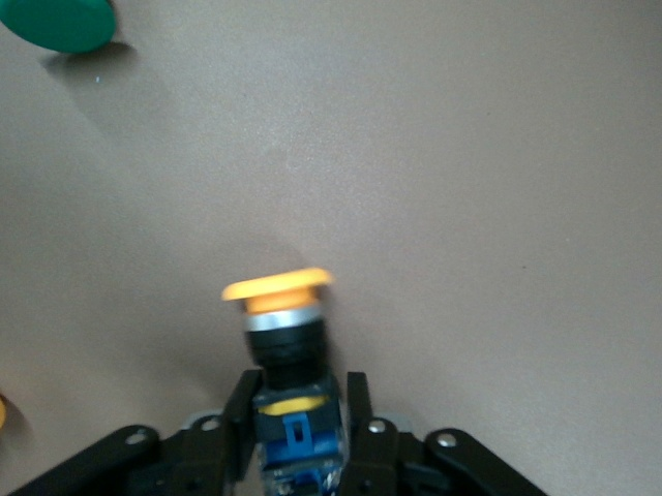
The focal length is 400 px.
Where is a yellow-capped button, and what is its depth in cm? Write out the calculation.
Location: (291, 289)
Edges: (274, 274), (281, 310)
Apparent span = √((281 - 274)² + (310 - 274)²) = 37 px
Real span ≈ 1.3 cm
Distance from the camera = focal length · real span / apparent span = 400 · 1.3 / 37 = 14.1 cm
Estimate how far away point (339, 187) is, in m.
0.17
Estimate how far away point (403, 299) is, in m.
0.17
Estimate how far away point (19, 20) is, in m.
0.15
